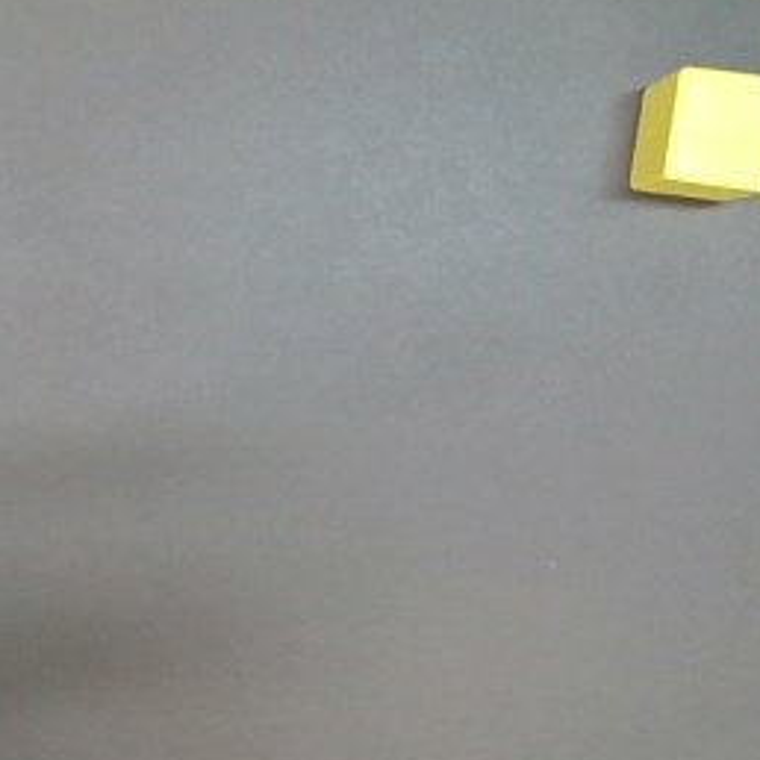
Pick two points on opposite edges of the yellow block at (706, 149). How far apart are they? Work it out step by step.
True size ~ 5.6 cm
Opposite edges: (699, 200), (718, 69)
Size in the image = sqrt((718 - 699)**2 + (200 - 69)**2) = 132 px
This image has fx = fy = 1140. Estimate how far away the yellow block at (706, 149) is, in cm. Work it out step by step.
Distance = focal length * true size / size in the image = 1140 * 5.6 / 132 = 48.4 cm
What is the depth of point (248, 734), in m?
0.607
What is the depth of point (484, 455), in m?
0.579
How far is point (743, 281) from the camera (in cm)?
56.2
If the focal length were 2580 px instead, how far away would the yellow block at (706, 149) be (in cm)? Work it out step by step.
Distance = focal length * true size / size in the image = 2580 * 5.6 / 132 = 109.5 cm
